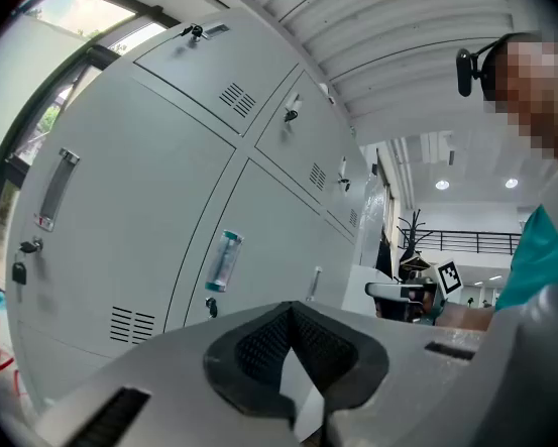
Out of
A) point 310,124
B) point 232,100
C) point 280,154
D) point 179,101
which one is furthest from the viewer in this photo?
point 310,124

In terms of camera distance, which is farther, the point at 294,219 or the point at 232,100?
the point at 294,219

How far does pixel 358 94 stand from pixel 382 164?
11.756 feet

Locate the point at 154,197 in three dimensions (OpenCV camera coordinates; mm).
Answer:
(-181, -39, 188)

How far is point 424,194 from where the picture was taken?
13.491ft

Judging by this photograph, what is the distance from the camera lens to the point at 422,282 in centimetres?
20.2

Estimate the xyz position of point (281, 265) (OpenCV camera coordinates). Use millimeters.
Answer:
(4, 99, 348)

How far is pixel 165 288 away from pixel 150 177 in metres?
0.167

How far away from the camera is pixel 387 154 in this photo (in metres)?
3.521

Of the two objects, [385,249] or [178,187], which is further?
[385,249]

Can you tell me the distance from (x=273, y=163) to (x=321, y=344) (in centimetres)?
33.2

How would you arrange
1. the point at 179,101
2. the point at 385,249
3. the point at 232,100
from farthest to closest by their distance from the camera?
the point at 385,249 > the point at 232,100 > the point at 179,101

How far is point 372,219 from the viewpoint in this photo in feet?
2.828

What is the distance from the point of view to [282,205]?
1.142 feet

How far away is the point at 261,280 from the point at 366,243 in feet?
2.399

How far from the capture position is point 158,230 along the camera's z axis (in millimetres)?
193

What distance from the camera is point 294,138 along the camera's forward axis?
1.219 ft

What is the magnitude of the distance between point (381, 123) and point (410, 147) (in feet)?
11.696

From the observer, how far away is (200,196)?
23.3 cm

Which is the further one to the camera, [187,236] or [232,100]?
[232,100]

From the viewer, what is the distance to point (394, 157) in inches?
143.79

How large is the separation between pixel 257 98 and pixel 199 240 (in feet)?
1.082

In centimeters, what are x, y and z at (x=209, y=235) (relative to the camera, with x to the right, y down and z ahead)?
(-11.7, 2.0, 24.4)
